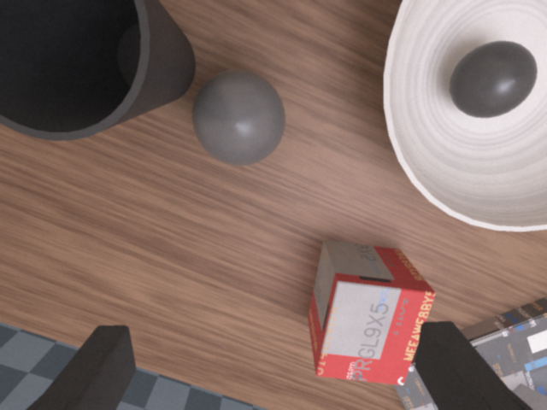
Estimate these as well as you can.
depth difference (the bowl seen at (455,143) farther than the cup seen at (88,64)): 4.1cm
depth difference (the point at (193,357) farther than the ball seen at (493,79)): 12.1cm
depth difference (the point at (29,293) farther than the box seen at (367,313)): 6.9cm
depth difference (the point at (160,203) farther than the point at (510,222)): 5.1cm
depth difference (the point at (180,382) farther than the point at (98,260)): 22.5cm
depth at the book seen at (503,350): 26.3cm
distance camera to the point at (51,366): 42.4cm
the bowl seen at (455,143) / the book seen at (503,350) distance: 18.5cm
